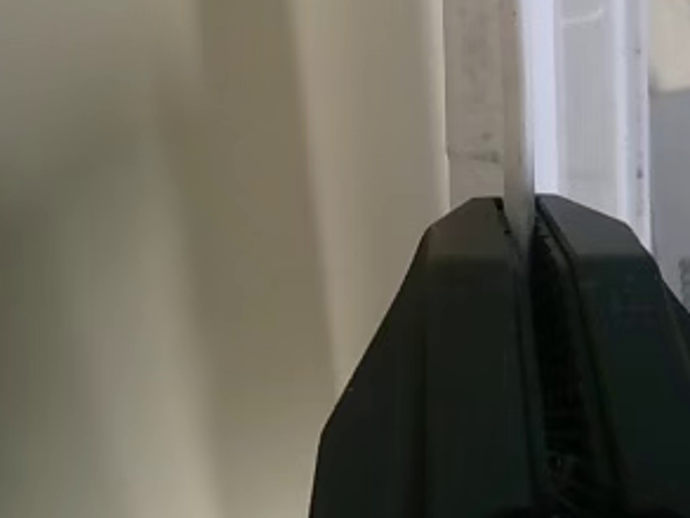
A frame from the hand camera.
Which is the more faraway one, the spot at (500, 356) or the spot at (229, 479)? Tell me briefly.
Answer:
The spot at (229, 479) is further away.
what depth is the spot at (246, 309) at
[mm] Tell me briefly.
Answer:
Estimated at 139 millimetres.
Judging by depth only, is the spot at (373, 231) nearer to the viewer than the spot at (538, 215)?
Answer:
nope
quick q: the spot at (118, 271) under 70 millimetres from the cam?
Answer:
nope
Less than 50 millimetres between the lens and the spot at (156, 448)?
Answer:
nope
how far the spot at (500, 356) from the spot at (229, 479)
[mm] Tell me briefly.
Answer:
Estimated: 74 millimetres.
